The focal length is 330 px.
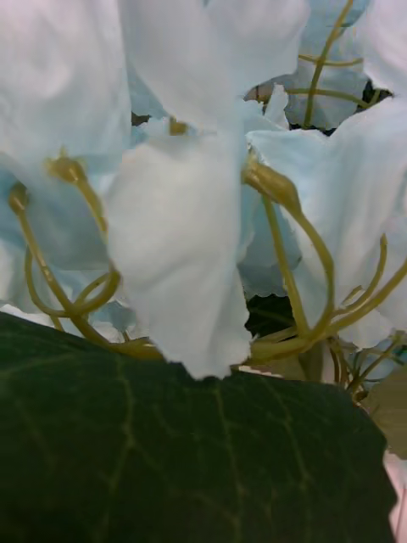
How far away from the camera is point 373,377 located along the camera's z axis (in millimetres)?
158

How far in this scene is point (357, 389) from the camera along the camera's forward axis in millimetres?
164

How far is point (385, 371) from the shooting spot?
0.507ft

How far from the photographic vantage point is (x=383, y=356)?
15.3 centimetres

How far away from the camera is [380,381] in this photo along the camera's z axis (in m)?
0.16

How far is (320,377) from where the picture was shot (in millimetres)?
173
